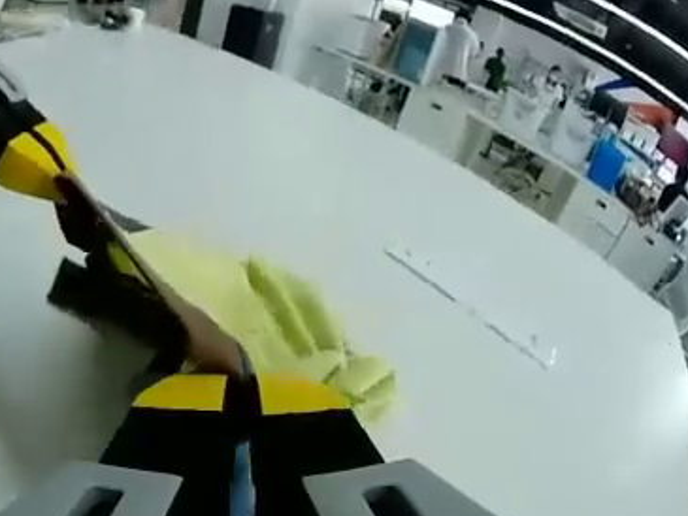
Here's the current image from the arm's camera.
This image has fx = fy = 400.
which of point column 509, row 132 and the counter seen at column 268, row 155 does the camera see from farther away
point column 509, row 132
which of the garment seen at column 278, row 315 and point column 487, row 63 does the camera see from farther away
point column 487, row 63
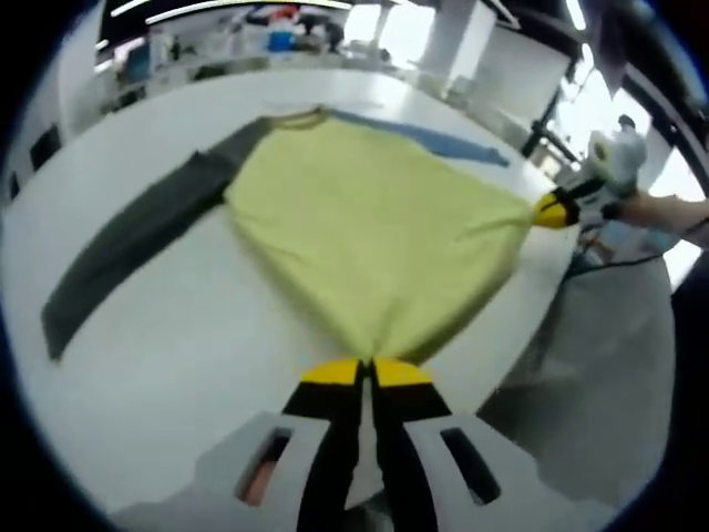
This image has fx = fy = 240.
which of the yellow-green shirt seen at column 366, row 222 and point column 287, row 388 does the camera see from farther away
yellow-green shirt seen at column 366, row 222
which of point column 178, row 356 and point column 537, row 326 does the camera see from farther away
point column 537, row 326
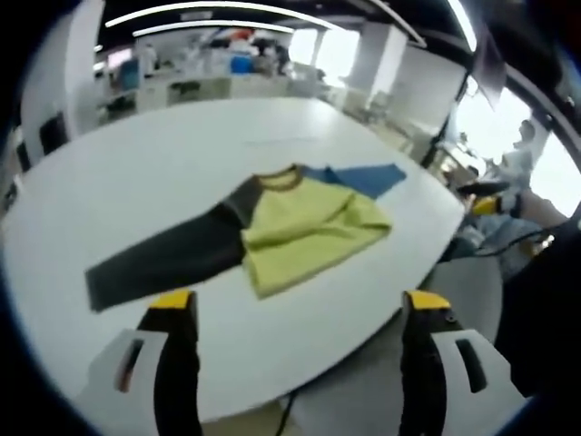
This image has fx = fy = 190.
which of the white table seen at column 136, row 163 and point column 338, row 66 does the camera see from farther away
point column 338, row 66
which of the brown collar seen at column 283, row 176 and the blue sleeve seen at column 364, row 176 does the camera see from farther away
blue sleeve
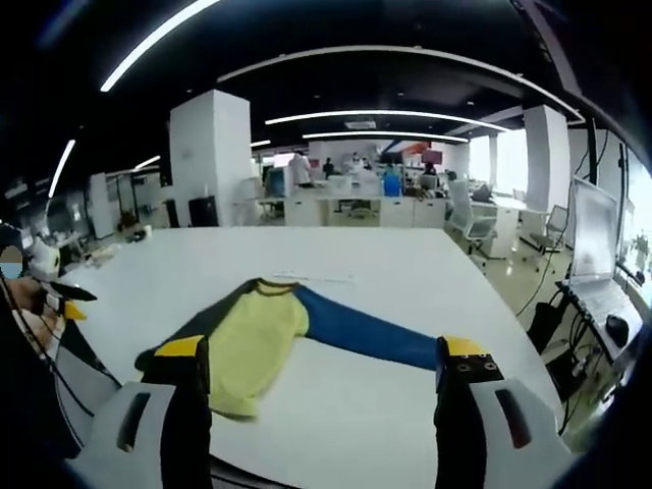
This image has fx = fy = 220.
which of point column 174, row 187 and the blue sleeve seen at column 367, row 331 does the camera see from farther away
point column 174, row 187
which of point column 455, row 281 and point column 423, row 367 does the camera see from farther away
point column 455, row 281
